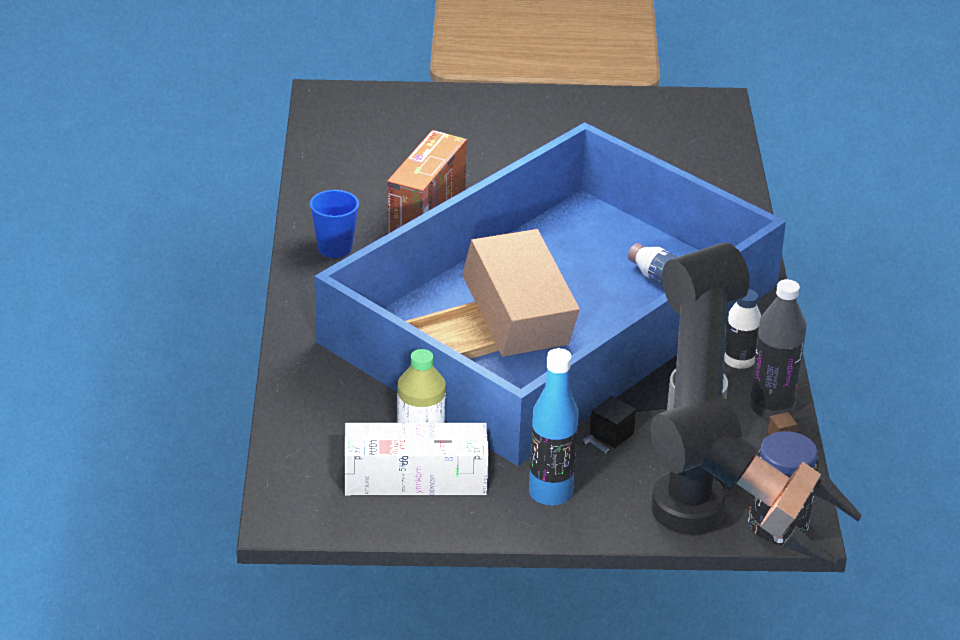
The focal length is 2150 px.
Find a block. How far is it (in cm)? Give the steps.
Position in the image: (612, 422)
Edges: (603, 441), (622, 402)
Span in the image = sqrt((622 - 603)^2 + (441 - 402)^2) = 43 px
True span ≈ 6.0 cm
Distance from the camera = focal length * true span / span in the image = 2150 * 6.0 / 43 = 300.0 cm
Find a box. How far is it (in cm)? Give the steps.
Position in the image: (426, 178)
Edges: (409, 156), (437, 205)
Span in the image = sqrt((437 - 409)^2 + (205 - 156)^2) = 56 px
True span ≈ 9.0 cm
Distance from the camera = focal length * true span / span in the image = 2150 * 9.0 / 56 = 345.5 cm
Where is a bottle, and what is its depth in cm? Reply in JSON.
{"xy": [742, 332], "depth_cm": 310.4}
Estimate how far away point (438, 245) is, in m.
3.270
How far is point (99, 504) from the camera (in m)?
3.763
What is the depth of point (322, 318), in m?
3.127
